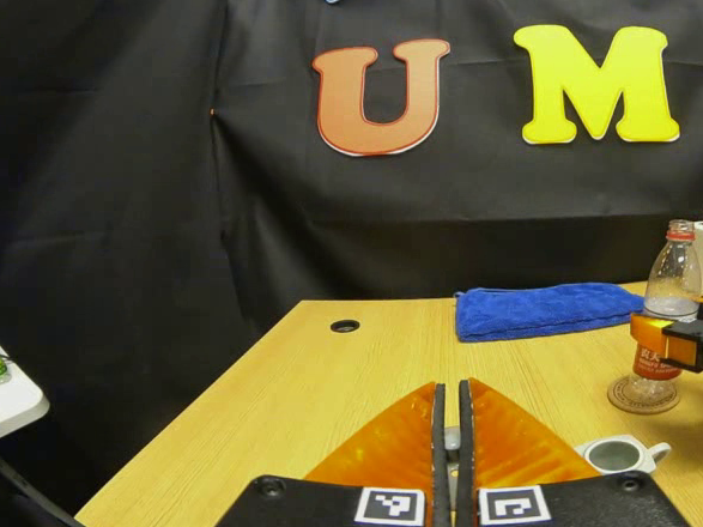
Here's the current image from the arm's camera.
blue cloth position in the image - [545, 310]
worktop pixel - [315, 388]
